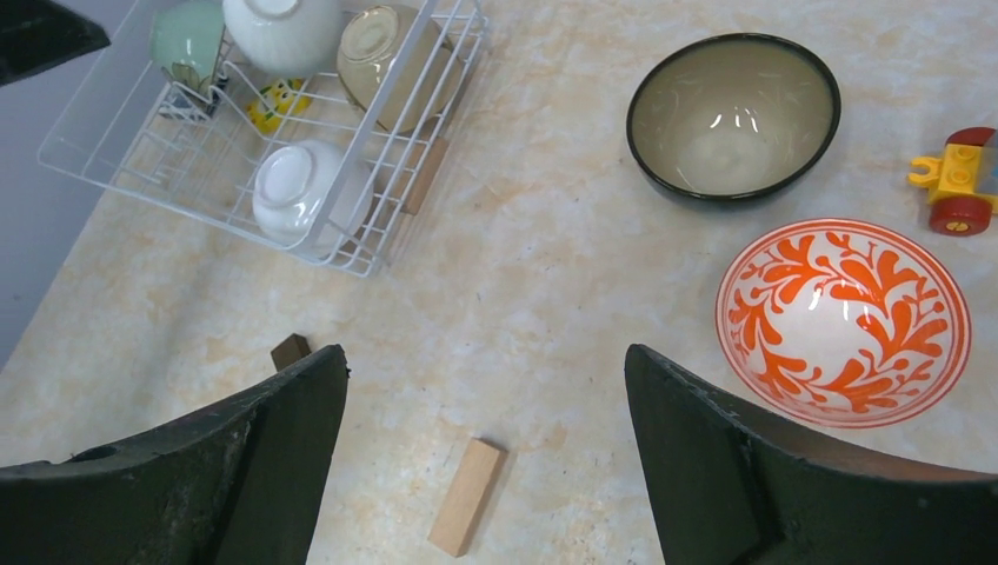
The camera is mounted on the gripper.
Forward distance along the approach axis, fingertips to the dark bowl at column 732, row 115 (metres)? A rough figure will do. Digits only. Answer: 0.24
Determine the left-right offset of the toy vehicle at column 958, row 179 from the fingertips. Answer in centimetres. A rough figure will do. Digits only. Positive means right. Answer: 27
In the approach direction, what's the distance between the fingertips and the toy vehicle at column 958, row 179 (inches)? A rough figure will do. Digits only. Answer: 6
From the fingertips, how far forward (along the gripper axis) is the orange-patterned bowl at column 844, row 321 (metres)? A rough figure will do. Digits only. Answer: 0.10
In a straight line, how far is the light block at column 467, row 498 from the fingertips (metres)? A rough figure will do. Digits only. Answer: 0.23
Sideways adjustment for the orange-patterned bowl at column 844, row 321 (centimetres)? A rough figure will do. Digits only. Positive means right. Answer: 21
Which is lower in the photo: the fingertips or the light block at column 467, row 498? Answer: the light block at column 467, row 498
